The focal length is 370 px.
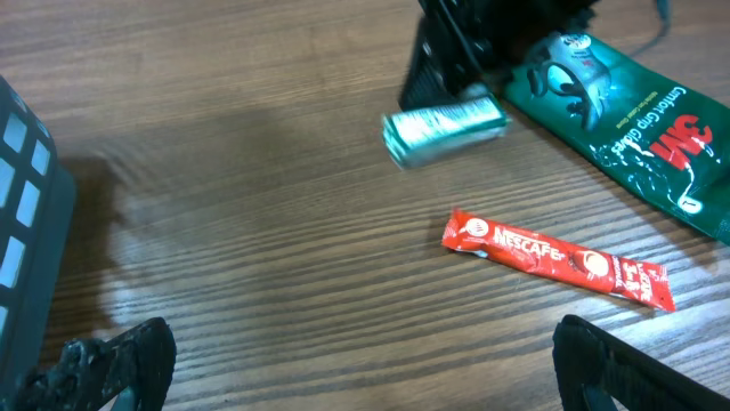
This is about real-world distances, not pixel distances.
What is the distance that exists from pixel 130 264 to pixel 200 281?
0.167 feet

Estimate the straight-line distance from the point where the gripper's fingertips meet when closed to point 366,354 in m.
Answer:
0.141

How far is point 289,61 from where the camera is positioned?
349 millimetres

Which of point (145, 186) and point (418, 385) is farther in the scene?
point (145, 186)

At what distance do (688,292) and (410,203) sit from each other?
0.198 meters

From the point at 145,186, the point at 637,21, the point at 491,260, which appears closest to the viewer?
the point at 491,260

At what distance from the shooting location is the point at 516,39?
21.8 centimetres

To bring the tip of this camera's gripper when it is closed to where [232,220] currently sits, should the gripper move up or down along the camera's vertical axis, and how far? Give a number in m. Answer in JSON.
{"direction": "up", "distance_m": 0.023}

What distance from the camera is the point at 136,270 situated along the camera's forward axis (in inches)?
9.69

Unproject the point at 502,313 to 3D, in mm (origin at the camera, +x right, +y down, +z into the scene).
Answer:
(88, 69, 239)

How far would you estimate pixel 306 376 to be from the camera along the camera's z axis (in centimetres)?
21.8

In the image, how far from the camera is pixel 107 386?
0.232 feet

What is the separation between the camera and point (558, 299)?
244 millimetres

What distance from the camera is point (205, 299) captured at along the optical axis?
0.781 ft

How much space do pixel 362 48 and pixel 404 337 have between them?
27.0cm

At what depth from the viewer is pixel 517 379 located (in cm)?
22.0

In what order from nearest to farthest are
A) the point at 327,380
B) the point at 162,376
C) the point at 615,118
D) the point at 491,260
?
1. the point at 162,376
2. the point at 327,380
3. the point at 491,260
4. the point at 615,118

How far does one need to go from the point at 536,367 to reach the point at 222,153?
26.9 cm

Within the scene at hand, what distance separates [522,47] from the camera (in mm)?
224

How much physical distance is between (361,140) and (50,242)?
223 millimetres

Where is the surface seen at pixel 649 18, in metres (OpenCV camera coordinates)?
(0.307, -0.204, 0.398)

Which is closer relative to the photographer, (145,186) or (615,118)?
(145,186)

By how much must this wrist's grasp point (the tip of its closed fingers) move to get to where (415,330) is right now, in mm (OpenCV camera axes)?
(32, 44, 137)

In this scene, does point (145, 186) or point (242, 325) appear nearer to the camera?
point (242, 325)

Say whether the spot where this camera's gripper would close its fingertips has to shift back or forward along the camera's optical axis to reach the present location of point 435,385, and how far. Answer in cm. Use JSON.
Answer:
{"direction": "forward", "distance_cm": 12.2}

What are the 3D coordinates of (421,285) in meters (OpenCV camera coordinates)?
(0.036, 0.053, 0.247)

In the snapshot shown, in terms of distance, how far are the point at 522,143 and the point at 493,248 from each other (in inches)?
4.31
